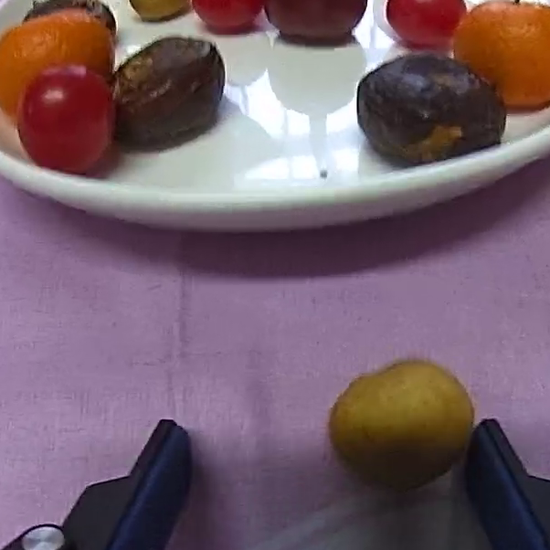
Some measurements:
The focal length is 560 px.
<question>Switching this landscape shot to portrait by rotating it 90 degrees to the right, is the dark brown fruit seen at (423, 110) below or above the orange seen at (524, 47)?</question>
<answer>Above</answer>
<question>With only leftward moves allowed in the camera's view, which of the orange seen at (524, 47) or the yellow-green fruit seen at (403, 423) should be moved to close the gap between them?</question>
<answer>The orange</answer>
<question>Using screen coordinates where y increases downward, is the dy needed to move a cursor from the yellow-green fruit seen at (403, 423) to the orange seen at (524, 47) negative or positive?</question>
<answer>Negative</answer>
<question>Scanning this image right to left, as in Arabic, would you reach the yellow-green fruit seen at (403, 423) before or after the centre?</question>
<answer>Before</answer>
<question>If you push the dark brown fruit seen at (423, 110) toward the centre of the photo, on which side of it are you, right or left?</question>
<answer>Right</answer>
